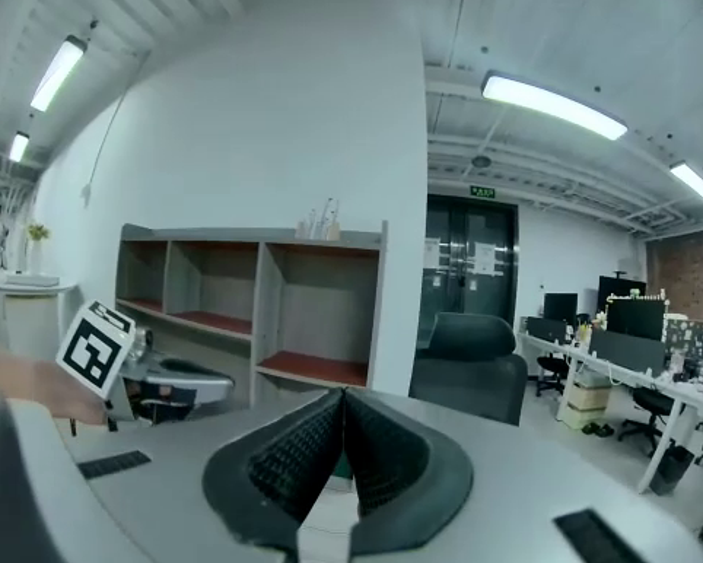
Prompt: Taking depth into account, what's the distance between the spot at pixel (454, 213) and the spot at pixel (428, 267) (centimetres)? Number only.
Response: 105.4

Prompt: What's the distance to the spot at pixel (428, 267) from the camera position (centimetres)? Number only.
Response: 350.1

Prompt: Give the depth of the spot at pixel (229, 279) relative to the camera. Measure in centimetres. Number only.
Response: 61.6

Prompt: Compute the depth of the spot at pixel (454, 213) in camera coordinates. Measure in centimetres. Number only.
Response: 347.3

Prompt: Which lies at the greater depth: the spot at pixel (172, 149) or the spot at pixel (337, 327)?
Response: spot at pixel (172, 149)

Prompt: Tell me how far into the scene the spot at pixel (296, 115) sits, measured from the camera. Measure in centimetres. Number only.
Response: 60.3

